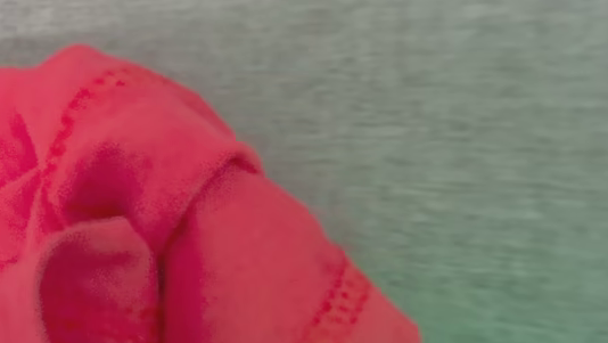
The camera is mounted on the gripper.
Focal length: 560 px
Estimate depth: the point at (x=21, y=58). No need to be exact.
Approx. 12cm.

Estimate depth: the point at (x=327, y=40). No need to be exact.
Approx. 11cm.

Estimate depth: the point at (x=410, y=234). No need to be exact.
Approx. 11cm.

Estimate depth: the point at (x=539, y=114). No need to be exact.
Approx. 11cm.

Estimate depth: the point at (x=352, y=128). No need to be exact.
Approx. 11cm.

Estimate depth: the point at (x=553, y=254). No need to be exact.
Approx. 10cm.

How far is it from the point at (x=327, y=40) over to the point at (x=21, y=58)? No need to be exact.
Approx. 7cm.

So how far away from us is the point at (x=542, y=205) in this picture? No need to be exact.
Approx. 11cm.

